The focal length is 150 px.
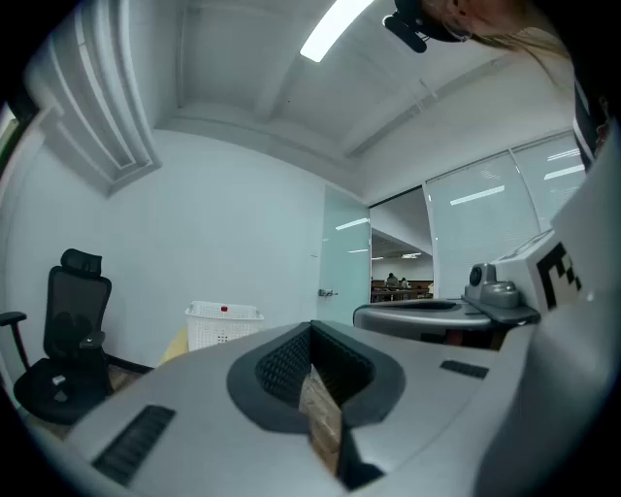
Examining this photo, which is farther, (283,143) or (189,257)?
(283,143)

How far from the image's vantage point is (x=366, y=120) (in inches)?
74.17

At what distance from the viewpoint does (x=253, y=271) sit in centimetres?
138.4

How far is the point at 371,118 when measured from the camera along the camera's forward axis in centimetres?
181.3

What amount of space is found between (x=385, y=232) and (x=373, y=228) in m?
0.443

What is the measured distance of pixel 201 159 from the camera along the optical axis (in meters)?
1.197

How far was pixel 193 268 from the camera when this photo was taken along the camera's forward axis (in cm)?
109.6

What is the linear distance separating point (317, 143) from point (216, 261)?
2.483 metres

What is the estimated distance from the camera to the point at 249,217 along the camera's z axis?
4.693ft

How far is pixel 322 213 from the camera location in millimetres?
1945

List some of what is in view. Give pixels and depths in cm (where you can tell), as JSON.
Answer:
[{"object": "basket", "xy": [221, 325], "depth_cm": 55.4}, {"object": "glass door", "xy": [345, 253]}]

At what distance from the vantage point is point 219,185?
1.292m

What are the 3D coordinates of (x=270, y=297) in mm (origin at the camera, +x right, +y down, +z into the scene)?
(-408, 497, 1434)

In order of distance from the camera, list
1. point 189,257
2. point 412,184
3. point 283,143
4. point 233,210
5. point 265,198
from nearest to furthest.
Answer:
point 189,257 < point 233,210 < point 265,198 < point 412,184 < point 283,143

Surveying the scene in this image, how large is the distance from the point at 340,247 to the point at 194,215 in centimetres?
173.6

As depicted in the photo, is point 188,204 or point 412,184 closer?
point 188,204

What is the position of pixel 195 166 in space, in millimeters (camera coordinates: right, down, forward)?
(-1180, -855, 1162)

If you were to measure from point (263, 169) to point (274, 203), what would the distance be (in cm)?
45.4
